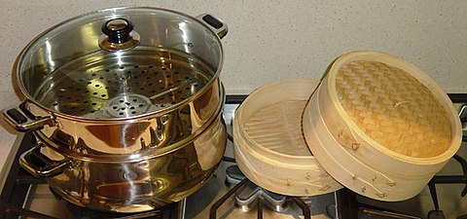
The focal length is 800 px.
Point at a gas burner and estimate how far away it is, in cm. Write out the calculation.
Pixel: (253, 193)
Edge pixels: (226, 177), (283, 210)
Span in pixels = √((283 - 226)² + (210 - 177)²) = 66 px
True span ≈ 10.1 cm
Depth = focal length × true span / span in pixels = 800 × 10.1 / 66 = 122.4 cm
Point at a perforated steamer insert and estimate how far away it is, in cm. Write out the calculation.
Pixel: (124, 85)
Edge pixels: (36, 94), (211, 73)
Span in pixels = √((211 - 36)² + (94 - 73)²) = 176 px
True span ≈ 27.2 cm
Depth = focal length × true span / span in pixels = 800 × 27.2 / 176 = 123.6 cm
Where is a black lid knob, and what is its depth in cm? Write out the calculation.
Pixel: (118, 30)
Edge pixels: (102, 30), (132, 29)
Span in pixels = √((132 - 102)² + (30 - 29)²) = 30 px
True span ≈ 4.4 cm
Depth = focal length × true span / span in pixels = 800 × 4.4 / 30 = 117.3 cm
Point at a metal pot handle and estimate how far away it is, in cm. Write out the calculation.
Pixel: (42, 163)
Edge pixels: (19, 158), (65, 166)
Span in pixels = √((65 - 19)² + (166 - 158)²) = 47 px
True span ≈ 6.5 cm
Depth = focal length × true span / span in pixels = 800 × 6.5 / 47 = 110.6 cm
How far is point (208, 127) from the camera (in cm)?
113.3
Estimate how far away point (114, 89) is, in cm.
123.8
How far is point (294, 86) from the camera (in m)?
1.311
